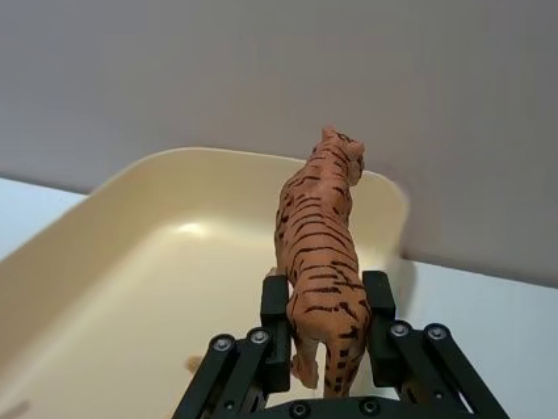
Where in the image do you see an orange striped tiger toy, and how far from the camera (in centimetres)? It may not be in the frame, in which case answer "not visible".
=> (322, 248), 17 centimeters
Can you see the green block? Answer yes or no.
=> no
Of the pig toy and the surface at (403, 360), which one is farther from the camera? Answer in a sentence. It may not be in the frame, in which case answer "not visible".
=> not visible
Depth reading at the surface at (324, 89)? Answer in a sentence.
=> The distance between the lens and the surface at (324, 89) is 40 centimeters.
